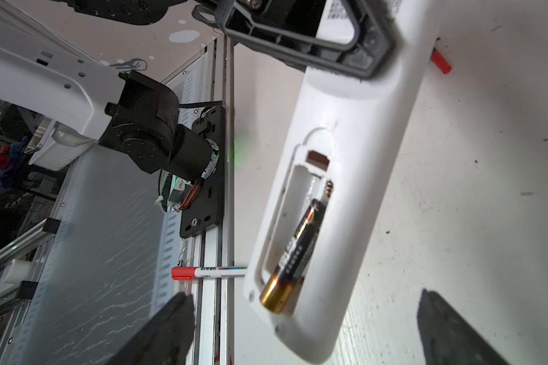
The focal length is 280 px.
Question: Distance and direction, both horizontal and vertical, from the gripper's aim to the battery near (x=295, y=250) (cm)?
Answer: Correction is 0.3 cm left and 0.4 cm up.

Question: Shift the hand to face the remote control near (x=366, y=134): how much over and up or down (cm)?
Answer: Move the gripper 2.2 cm right and 4.6 cm up.

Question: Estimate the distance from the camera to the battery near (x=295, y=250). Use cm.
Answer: About 11.0 cm from the camera.

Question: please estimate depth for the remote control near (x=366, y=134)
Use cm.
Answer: It's roughly 9.9 cm from the lens.

